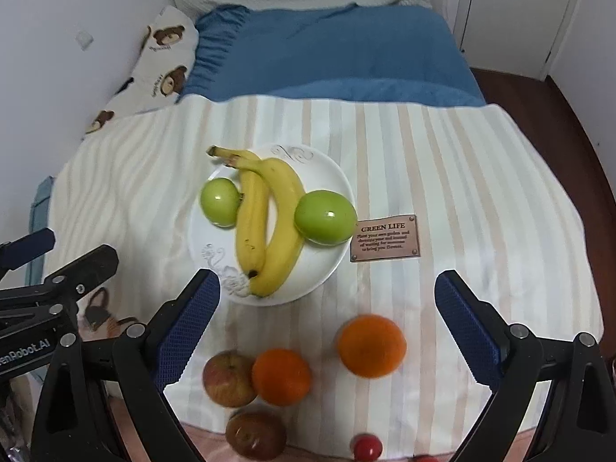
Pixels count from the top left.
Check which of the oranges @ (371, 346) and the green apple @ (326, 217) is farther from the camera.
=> green apple
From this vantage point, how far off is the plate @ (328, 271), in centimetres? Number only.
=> 27.1
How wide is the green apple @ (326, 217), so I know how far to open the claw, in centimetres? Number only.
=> 6.1
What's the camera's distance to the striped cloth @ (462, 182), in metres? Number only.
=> 0.297
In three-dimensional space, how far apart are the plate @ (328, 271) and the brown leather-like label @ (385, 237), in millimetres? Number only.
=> 69
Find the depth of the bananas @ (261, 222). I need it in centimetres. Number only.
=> 28.4
